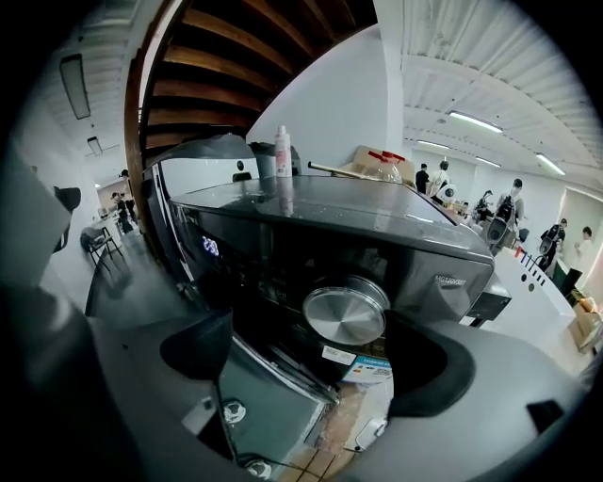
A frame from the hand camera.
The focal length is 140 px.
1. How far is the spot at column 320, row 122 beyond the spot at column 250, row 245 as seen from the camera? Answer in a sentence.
Relative to the spot at column 250, row 245, the spot at column 320, row 122 is further back by 107.3 centimetres.
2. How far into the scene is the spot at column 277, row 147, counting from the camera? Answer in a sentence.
The camera is separated from the spot at column 277, row 147 by 52.5 centimetres.
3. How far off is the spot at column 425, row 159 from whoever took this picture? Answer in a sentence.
The spot at column 425, row 159 appears at a camera distance of 390.1 centimetres.
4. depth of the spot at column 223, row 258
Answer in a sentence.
From the viewpoint of this photo, the spot at column 223, row 258 is 16.7 centimetres away.
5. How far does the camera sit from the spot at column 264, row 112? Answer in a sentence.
Relative to the camera, the spot at column 264, row 112 sits at a depth of 131.4 centimetres.
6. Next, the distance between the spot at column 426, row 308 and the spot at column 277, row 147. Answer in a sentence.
From the spot at column 426, row 308 to the spot at column 277, row 147 it is 66.2 centimetres.
